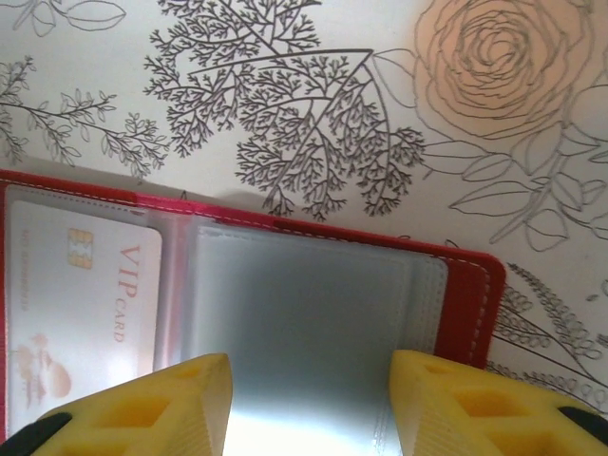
> From the camera's view, to reach the wallet located at (127, 285), which way must the card holder located at (309, 304) travel horizontally? Answer in JSON.
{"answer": "left"}
> Does the gripper overshoot the wallet located at (127, 285) with its fingertips when it advances 52 mm in its pointing direction? Answer in JSON.
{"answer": true}
